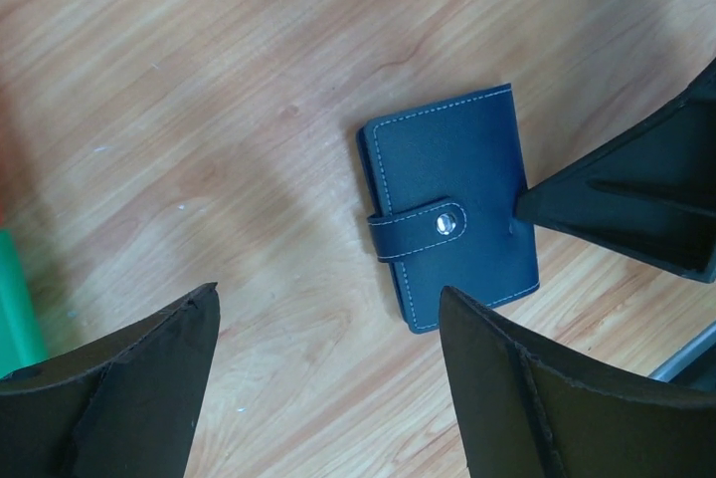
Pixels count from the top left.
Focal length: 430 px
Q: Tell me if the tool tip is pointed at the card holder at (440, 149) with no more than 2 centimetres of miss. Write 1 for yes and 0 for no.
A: 0
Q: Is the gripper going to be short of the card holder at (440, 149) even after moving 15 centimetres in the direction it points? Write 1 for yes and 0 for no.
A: 0
